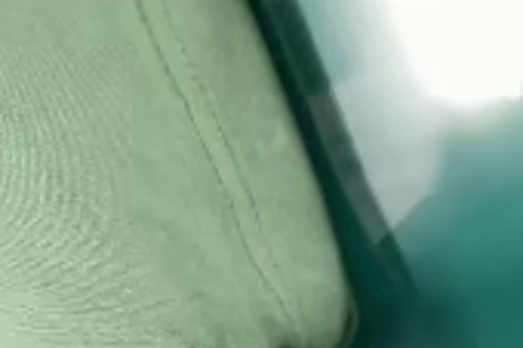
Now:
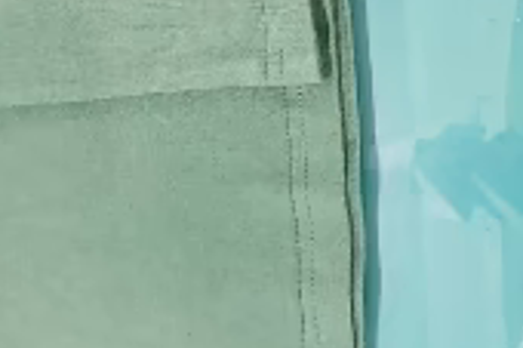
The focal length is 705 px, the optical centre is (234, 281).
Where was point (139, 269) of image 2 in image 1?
out of view
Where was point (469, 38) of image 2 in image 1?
out of view
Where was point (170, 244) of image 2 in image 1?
out of view
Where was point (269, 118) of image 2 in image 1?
out of view
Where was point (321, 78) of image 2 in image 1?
out of view
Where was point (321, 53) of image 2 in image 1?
out of view
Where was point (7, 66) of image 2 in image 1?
out of view
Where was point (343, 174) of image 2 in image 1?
out of view
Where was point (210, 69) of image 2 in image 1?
out of view
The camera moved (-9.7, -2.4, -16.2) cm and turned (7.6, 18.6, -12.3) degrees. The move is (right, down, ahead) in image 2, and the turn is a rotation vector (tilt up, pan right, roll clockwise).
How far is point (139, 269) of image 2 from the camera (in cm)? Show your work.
Match in image 1: out of view, so can't triangulate
Depth ≈ 32.5 cm
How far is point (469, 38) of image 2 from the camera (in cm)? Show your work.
Match in image 1: out of view, so can't triangulate
Depth ≈ 24.8 cm
